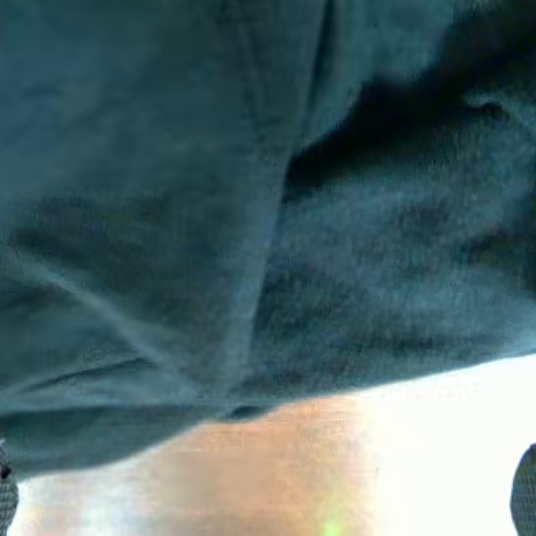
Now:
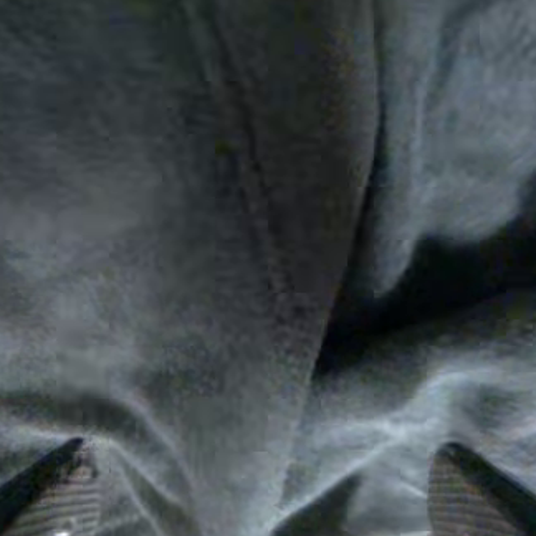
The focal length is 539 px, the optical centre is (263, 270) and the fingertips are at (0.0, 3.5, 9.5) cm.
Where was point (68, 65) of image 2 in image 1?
out of view
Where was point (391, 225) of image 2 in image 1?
[341, 64]
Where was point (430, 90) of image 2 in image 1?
out of view
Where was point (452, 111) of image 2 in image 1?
out of view
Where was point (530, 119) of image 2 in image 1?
out of view
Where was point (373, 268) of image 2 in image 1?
[328, 103]
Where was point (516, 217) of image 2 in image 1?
[435, 62]
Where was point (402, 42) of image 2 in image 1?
out of view
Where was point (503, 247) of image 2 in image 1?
[427, 85]
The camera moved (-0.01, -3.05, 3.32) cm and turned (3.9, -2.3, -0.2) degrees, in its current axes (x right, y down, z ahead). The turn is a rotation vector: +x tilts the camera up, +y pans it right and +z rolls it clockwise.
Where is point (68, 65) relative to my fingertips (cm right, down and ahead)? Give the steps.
Match in image 1: out of view, so can't triangulate
Depth by eye ≈ 8.5 cm
Right of the camera = (x − centre x) × depth / focal length = (68 − 263) × 8.5 / 539 = -3.1 cm
Down from the camera = (y − centre y) × depth / focal length = (65 − 270) × 8.5 / 539 = -3.2 cm
From the fingertips = (right, down, depth) − fingertips = (-3.1, -3.2, 8.5) − (0.0, 3.5, 9.5) = (-3.1, -6.7, -1.0) cm
Between the fingers? no
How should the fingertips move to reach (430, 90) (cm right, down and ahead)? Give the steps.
Match in image 1: out of view, so can't triangulate
Depth by eye ≈ 8.7 cm
Right of the camera = (x − centre x) × depth / focal length = (430 − 263) × 8.7 / 539 = 2.7 cm
Down from the camera = (y − centre y) × depth / focal length = (90 − 270) × 8.7 / 539 = -2.9 cm
From the fingertips = (right, down, depth) − fingertips = (2.7, -2.9, 8.7) − (0.0, 3.5, 9.5) = (2.7, -6.4, -0.8) cm
Between the fingers? no
